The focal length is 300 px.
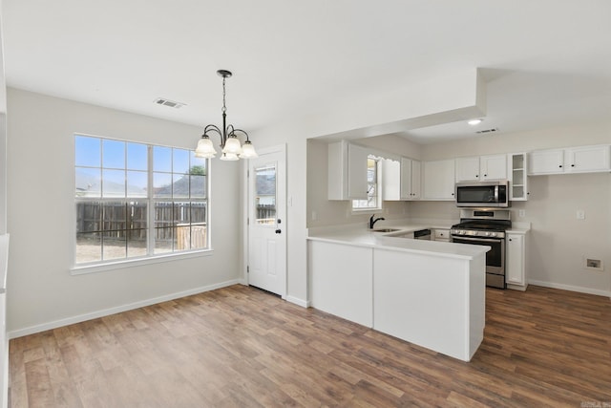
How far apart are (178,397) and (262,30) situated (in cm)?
259

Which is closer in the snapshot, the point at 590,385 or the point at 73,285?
the point at 590,385

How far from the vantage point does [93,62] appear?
2.46 meters

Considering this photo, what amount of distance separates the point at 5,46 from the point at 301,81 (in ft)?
7.33

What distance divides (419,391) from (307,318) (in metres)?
1.53

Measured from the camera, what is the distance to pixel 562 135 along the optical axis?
447cm

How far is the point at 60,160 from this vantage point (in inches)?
128

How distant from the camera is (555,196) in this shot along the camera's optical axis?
4648mm

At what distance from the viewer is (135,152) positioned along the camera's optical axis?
3.89 m

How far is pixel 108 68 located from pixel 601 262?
6.46 metres

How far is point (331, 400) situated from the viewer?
208 centimetres

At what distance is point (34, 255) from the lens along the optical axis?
3109mm

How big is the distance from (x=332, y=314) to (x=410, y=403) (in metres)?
1.59

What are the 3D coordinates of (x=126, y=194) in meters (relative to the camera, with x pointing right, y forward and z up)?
(-2.27, 3.82, 0.12)

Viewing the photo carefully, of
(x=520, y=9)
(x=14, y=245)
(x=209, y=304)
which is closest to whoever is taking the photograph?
(x=520, y=9)

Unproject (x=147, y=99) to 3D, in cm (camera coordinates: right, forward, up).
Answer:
(-173, 330, 114)

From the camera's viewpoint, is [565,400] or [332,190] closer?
[565,400]

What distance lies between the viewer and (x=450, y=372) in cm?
240

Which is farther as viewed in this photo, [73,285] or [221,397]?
[73,285]

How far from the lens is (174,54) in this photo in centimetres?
233

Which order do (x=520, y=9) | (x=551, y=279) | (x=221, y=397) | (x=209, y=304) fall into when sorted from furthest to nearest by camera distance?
(x=551, y=279) > (x=209, y=304) > (x=221, y=397) > (x=520, y=9)

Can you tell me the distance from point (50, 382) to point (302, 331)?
6.87 feet

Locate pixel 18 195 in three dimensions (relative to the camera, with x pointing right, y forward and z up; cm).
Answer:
(-286, 300, 9)
